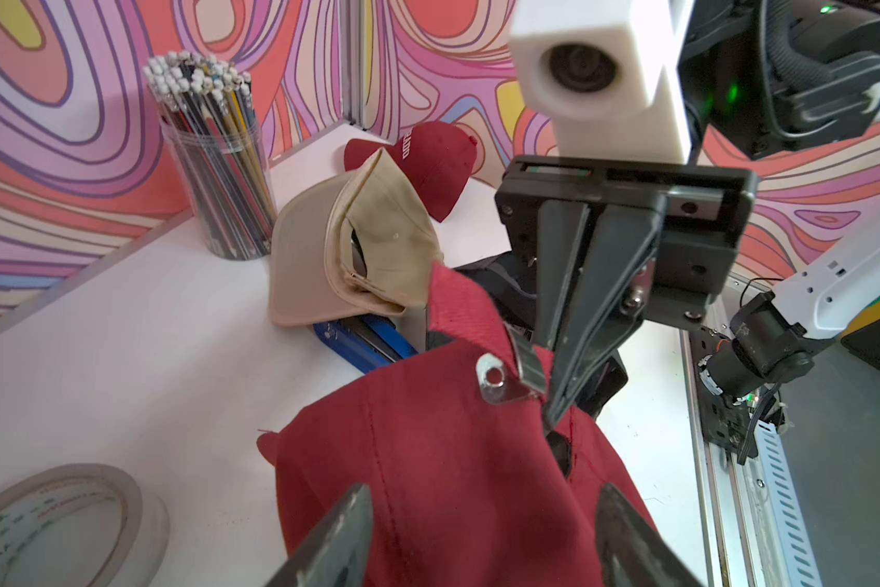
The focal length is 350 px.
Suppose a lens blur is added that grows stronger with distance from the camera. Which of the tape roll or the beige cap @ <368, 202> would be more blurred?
The beige cap

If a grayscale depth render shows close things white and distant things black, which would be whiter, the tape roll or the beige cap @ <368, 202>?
The tape roll

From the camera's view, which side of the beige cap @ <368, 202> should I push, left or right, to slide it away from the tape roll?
Left

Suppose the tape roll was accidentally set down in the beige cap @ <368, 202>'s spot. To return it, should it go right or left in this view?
Left

